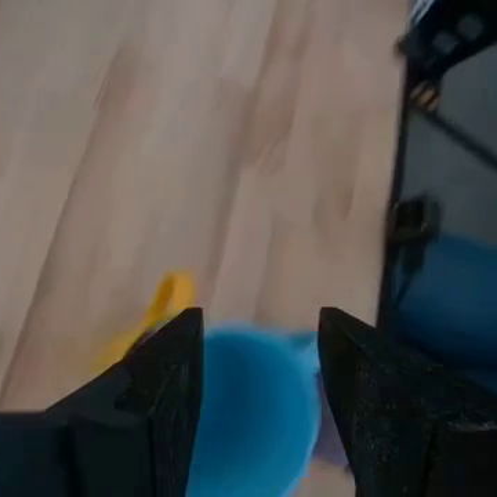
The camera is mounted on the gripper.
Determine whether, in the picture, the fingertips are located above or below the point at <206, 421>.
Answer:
above
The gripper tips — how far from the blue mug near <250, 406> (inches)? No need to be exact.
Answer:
5 in
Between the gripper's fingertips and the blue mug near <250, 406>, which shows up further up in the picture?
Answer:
the gripper's fingertips
